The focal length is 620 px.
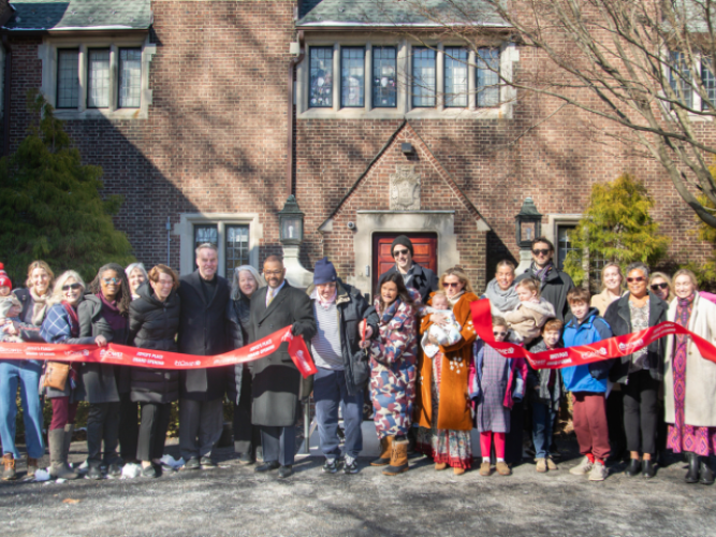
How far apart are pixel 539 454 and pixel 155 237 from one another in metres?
10.3

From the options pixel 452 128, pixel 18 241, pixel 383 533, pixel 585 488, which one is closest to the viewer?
pixel 383 533

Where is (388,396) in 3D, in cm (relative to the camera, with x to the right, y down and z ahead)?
(25, 108, 522)

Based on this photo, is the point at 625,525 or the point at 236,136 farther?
the point at 236,136

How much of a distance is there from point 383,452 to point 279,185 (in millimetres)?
8751

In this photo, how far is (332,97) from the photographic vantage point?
13.4 m

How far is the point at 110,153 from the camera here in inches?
527

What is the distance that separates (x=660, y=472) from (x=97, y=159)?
12246 millimetres

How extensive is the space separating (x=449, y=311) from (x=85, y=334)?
304cm

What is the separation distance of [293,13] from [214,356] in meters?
10.2

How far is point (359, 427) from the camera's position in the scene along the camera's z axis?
532 cm

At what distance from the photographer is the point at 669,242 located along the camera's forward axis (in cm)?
1229

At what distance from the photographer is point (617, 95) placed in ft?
24.8

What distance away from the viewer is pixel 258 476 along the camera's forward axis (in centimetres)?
516

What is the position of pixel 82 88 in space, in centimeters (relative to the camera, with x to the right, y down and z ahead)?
(-598, -389, 1341)

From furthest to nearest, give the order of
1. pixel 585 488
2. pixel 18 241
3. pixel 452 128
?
1. pixel 452 128
2. pixel 18 241
3. pixel 585 488

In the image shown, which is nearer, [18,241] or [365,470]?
[365,470]

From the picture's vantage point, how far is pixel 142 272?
5536 mm

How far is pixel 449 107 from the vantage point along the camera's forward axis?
13.3 metres

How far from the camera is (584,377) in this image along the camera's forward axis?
5179mm

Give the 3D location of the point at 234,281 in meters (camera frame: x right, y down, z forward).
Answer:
(-1.17, 0.13, 5.85)

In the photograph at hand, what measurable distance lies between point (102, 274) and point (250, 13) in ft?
32.7

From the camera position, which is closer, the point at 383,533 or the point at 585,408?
the point at 383,533
